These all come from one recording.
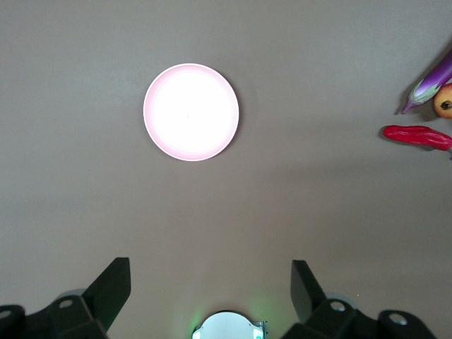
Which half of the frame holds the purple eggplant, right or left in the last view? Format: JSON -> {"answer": "right"}
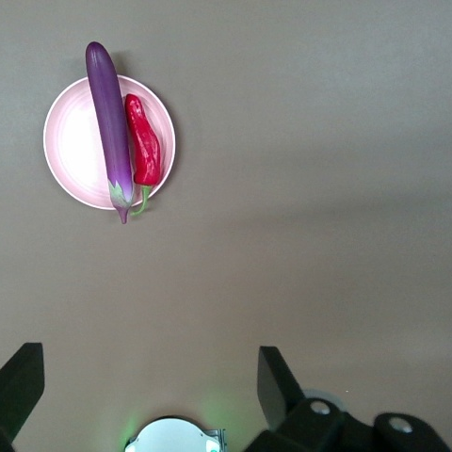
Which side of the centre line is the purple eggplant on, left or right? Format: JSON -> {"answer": "left"}
